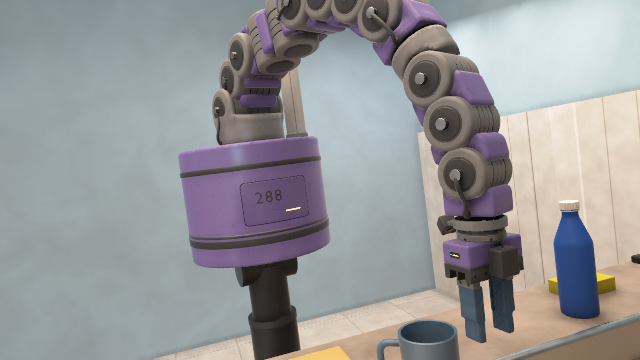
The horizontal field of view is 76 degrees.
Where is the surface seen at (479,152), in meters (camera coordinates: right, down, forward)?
(0.200, -0.034, 0.518)

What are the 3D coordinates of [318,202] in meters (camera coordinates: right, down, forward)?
(-0.003, 0.052, 0.956)

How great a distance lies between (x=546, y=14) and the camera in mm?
2166

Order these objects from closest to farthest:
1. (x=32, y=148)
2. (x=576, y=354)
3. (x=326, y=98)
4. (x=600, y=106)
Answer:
(x=576, y=354) < (x=600, y=106) < (x=32, y=148) < (x=326, y=98)

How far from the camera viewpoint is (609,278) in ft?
2.905

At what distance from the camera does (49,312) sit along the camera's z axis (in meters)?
2.715

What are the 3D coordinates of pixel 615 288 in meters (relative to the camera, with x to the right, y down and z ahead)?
(0.636, 0.234, 0.891)

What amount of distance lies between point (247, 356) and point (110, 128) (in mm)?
1794

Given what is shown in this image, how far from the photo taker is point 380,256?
11.234ft

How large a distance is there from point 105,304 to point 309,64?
2265 mm

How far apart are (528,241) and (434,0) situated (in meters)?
1.834

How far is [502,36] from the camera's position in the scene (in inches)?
97.39

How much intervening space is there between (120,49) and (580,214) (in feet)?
9.780

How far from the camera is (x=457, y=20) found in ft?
9.312

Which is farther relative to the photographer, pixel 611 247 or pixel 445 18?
pixel 445 18

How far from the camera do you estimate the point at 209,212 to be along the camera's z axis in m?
0.881

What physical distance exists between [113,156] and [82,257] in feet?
2.314

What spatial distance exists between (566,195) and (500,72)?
847 millimetres

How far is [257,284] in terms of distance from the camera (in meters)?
0.996

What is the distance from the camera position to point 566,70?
2.100m

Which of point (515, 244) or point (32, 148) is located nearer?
point (515, 244)

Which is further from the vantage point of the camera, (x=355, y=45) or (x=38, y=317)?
(x=355, y=45)

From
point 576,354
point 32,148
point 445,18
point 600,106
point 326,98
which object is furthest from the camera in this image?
point 326,98
